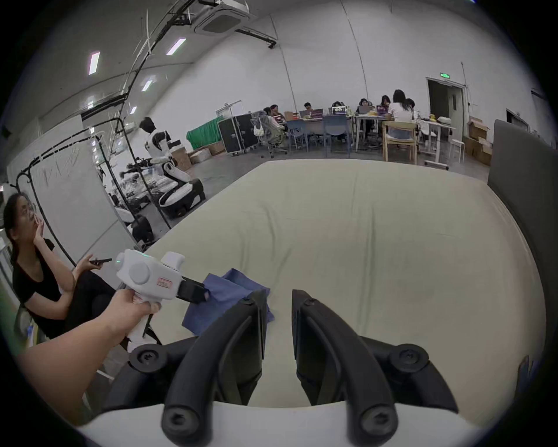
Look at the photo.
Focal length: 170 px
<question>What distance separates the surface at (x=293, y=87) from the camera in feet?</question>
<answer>Approx. 15.0 ft</answer>
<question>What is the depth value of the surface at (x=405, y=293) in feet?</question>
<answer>Approx. 1.0 ft</answer>
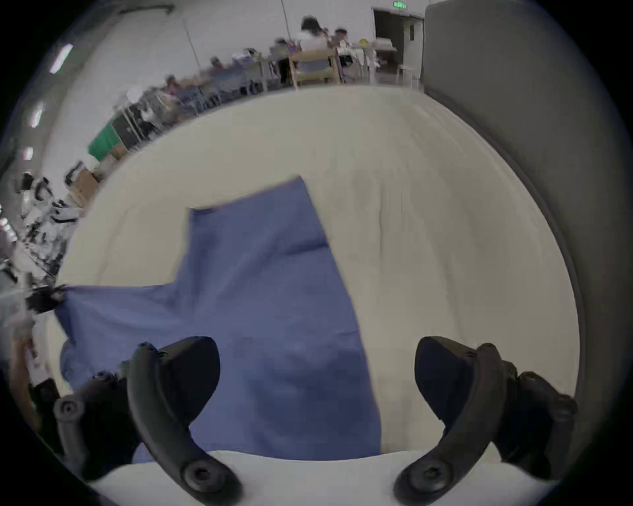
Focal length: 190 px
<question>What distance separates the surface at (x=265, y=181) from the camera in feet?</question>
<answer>Approx. 0.9 ft</answer>
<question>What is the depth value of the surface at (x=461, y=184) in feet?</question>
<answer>Approx. 0.8 ft</answer>
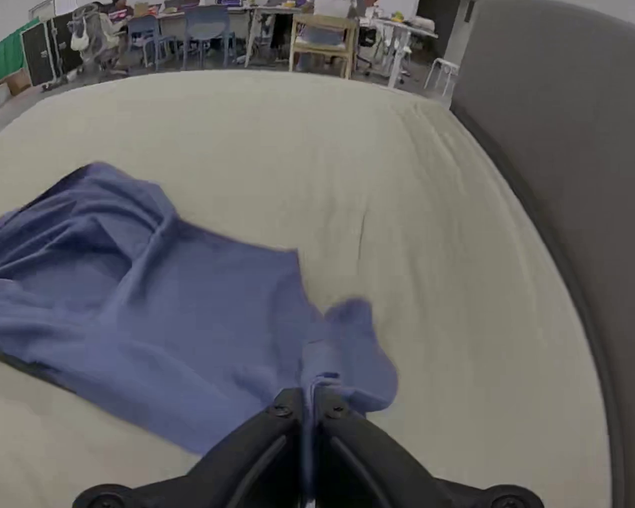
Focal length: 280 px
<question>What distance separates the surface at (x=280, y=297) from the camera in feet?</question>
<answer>Approx. 1.0 ft</answer>
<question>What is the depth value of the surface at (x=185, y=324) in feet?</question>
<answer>Approx. 0.6 ft</answer>
